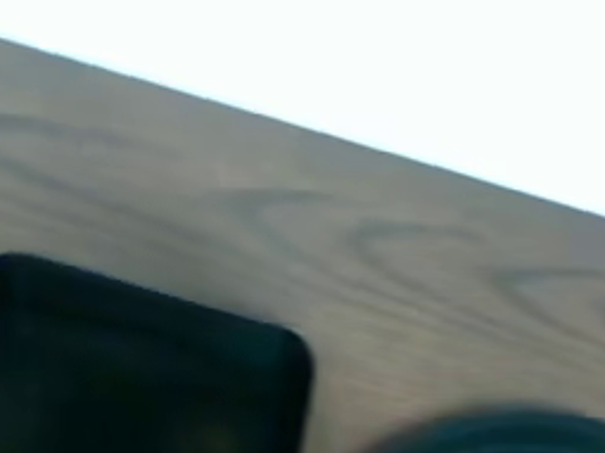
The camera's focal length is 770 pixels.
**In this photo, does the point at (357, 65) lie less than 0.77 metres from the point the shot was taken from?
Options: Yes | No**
Yes

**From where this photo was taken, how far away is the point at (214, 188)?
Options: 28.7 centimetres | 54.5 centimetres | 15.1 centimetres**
54.5 centimetres

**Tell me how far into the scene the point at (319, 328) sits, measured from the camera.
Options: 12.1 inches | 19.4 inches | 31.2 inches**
19.4 inches

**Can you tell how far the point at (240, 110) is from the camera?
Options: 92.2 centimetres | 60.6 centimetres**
60.6 centimetres

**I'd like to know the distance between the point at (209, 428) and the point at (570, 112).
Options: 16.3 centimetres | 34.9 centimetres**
34.9 centimetres

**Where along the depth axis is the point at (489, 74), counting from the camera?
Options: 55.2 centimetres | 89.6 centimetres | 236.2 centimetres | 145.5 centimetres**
55.2 centimetres

